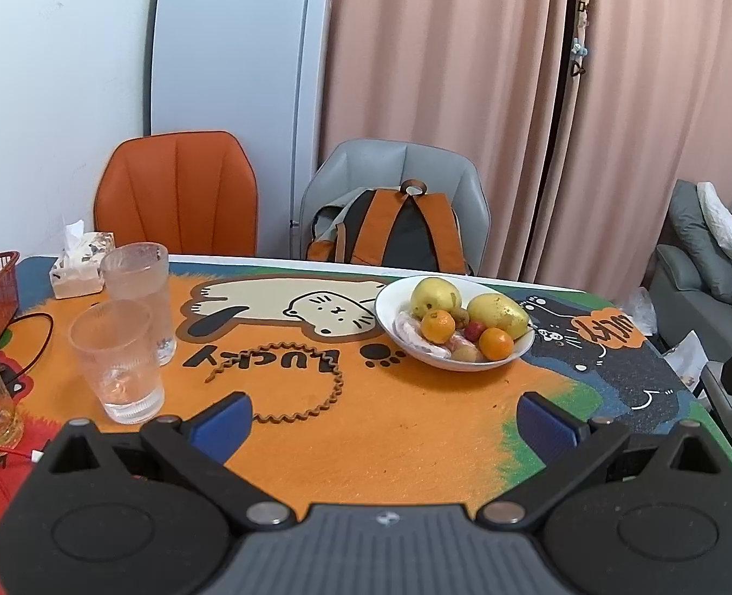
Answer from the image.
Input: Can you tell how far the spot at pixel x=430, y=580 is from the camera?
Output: It's about 1.7 inches away.
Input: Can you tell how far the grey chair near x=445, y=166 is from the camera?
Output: It's about 39.6 inches away.
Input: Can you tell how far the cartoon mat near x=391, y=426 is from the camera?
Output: It's about 15.1 inches away.
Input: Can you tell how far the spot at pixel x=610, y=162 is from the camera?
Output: It's about 62.3 inches away.
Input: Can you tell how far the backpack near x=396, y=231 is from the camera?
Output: It's about 36.1 inches away.
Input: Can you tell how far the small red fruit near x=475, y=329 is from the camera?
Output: It's about 18.8 inches away.
